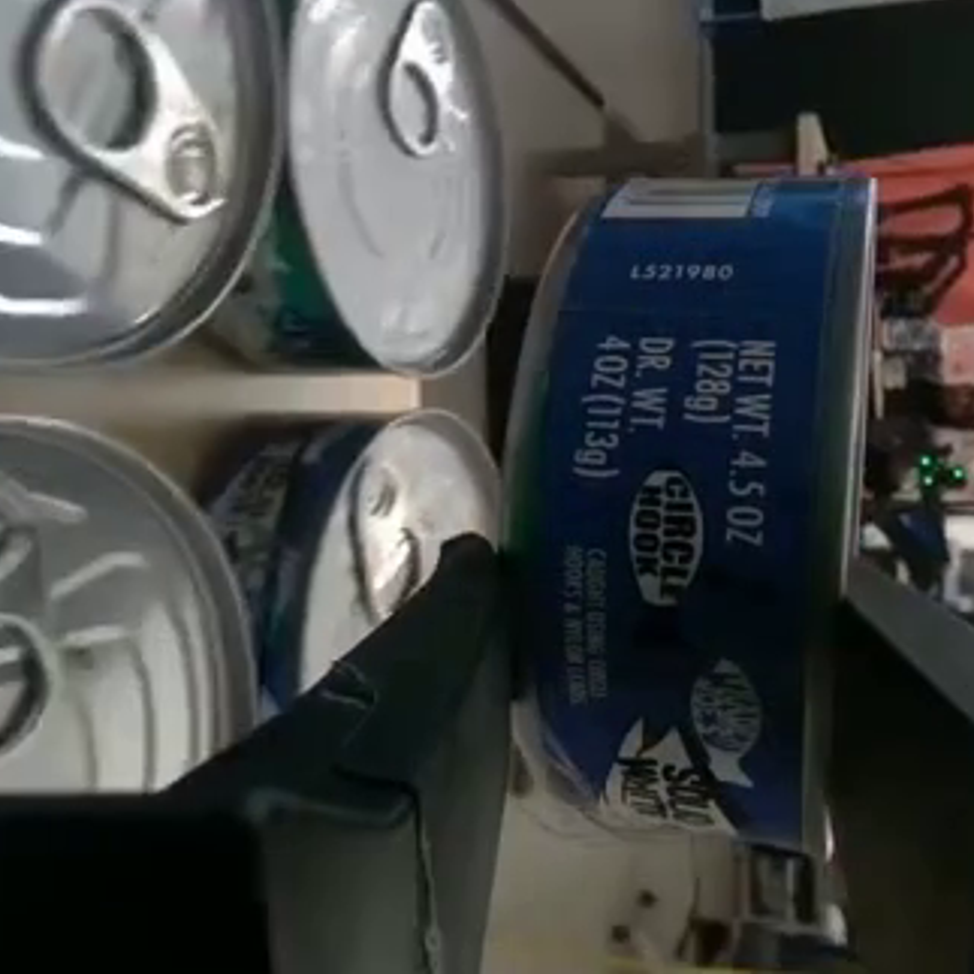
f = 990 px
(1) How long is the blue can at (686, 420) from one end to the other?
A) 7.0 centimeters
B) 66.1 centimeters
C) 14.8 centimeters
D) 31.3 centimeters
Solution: A) 7.0 centimeters
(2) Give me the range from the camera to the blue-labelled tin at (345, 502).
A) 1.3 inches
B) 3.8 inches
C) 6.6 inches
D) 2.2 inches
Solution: C) 6.6 inches
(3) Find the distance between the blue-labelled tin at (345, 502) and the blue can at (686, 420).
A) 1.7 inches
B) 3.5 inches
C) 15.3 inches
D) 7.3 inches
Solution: B) 3.5 inches
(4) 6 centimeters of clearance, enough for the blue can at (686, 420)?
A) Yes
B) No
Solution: A) Yes
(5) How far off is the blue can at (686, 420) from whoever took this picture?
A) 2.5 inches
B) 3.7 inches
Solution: B) 3.7 inches
